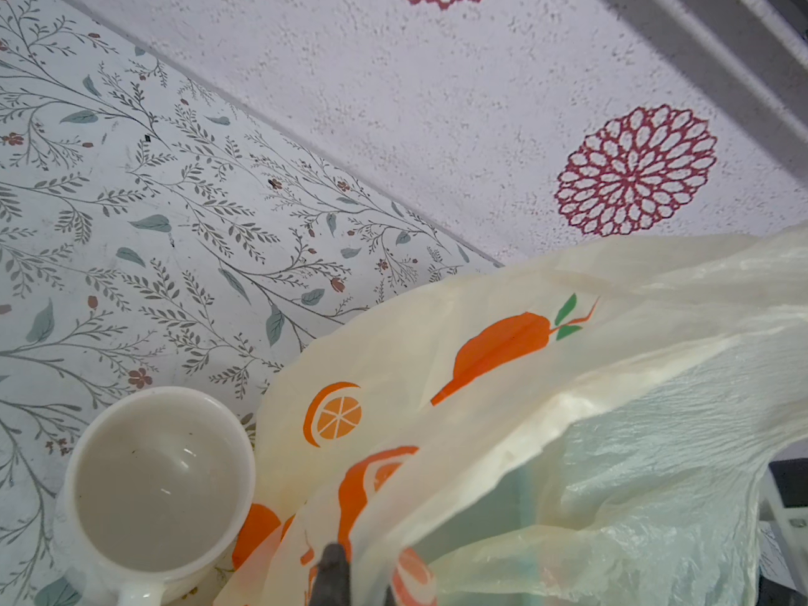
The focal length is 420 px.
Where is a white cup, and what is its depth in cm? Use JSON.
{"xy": [154, 499], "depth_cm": 25.5}
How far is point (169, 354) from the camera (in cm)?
30.7
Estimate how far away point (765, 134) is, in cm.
45.2
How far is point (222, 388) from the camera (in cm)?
31.4
